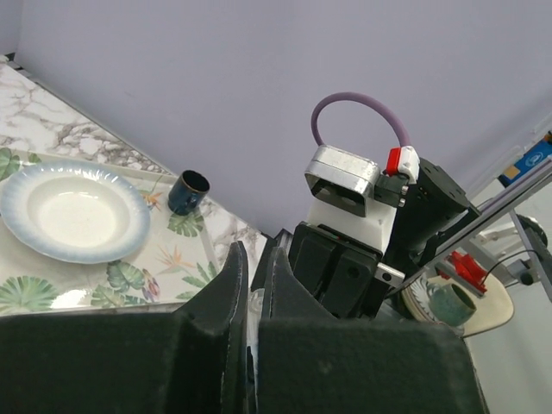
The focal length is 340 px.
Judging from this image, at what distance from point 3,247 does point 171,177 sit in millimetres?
348

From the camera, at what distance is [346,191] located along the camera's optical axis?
20.3 centimetres

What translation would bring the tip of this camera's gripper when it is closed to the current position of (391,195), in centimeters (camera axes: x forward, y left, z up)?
(5.6, -7.5, 2.8)

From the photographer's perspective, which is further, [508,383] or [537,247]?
[508,383]

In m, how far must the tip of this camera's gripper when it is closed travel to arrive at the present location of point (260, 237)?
0.671

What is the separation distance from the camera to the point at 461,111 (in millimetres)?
684

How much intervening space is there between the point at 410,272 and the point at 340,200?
0.166 m

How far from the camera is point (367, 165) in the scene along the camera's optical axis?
201mm

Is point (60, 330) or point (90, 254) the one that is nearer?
point (60, 330)

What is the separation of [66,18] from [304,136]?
0.560 m

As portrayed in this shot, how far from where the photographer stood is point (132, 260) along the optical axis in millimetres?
569

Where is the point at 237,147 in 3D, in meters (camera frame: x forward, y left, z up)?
(0.786, 0.095, 0.149)

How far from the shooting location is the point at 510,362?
2122 millimetres

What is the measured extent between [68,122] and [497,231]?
1.422m

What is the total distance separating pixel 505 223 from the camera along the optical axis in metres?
1.273

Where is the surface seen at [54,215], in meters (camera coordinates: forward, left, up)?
(0.524, 0.350, -0.006)

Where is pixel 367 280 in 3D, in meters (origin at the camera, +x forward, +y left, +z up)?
(0.211, -0.056, -0.043)

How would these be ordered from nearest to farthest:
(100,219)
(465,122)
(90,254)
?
(90,254) → (100,219) → (465,122)

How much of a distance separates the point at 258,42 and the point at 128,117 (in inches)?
14.12

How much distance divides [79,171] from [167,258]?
213 millimetres

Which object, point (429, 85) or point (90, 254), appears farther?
point (429, 85)

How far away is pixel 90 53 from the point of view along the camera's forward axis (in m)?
0.735

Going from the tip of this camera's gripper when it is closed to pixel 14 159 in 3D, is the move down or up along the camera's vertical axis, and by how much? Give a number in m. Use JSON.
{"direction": "up", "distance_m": 0.106}

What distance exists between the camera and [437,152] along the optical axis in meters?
0.733

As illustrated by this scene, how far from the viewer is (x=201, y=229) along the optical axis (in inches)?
28.14

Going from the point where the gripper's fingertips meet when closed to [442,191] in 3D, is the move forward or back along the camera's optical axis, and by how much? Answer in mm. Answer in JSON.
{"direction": "forward", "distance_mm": 110}

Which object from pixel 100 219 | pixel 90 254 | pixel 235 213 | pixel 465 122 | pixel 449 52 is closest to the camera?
pixel 90 254
